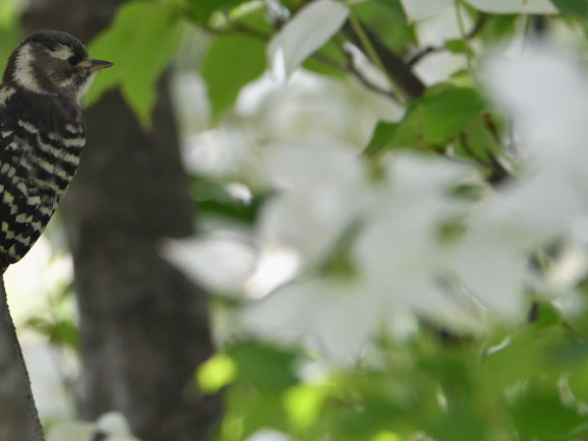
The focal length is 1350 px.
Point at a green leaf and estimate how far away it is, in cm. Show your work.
Position in the image: (136, 53)
Edges: (124, 98), (152, 1)
Apparent size = sqrt((152 - 124)**2 + (98 - 1)**2) = 101 px
Real size ~ 4.8 cm
Distance from the camera = focal length * real size / apparent size = 1350 * 4.8 / 101 = 64.2 cm
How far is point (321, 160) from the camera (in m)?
0.374
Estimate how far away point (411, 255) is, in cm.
36.6
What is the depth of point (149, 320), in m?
0.856
